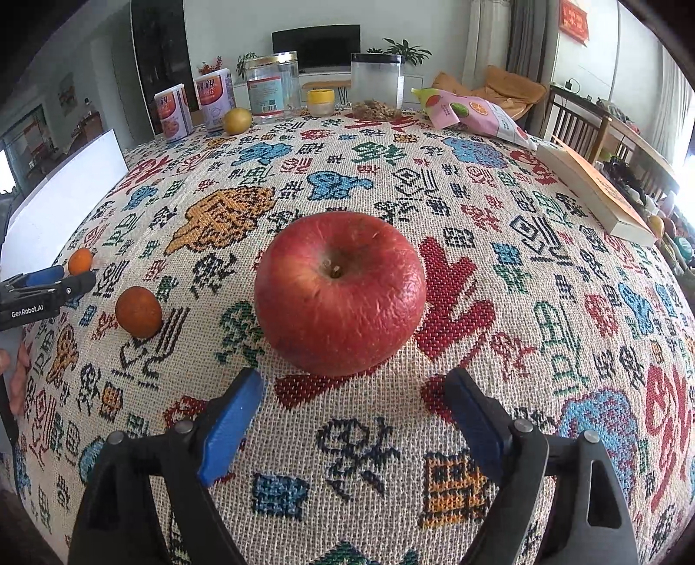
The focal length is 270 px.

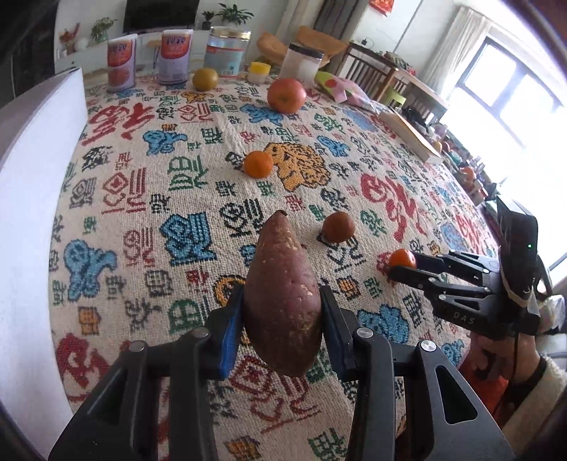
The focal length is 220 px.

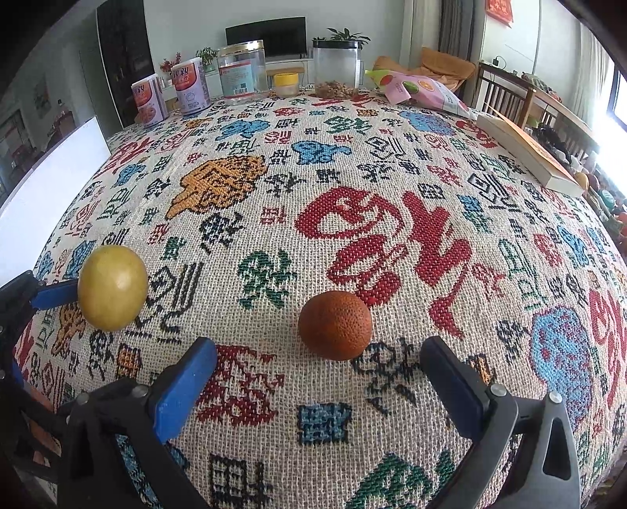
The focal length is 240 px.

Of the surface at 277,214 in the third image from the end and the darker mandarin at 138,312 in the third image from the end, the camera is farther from the surface at 277,214 in the third image from the end.
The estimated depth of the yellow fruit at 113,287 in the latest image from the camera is 96 mm.
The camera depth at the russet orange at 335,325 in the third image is 91 mm.
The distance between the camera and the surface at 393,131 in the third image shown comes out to 263 mm.
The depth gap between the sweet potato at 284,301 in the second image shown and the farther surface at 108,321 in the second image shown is 23 mm.
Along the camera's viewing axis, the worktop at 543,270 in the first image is 159 mm out.
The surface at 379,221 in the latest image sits 164 mm from the camera.
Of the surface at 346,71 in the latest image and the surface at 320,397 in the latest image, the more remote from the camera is the surface at 346,71 in the latest image.
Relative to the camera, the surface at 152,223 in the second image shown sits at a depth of 173 mm.
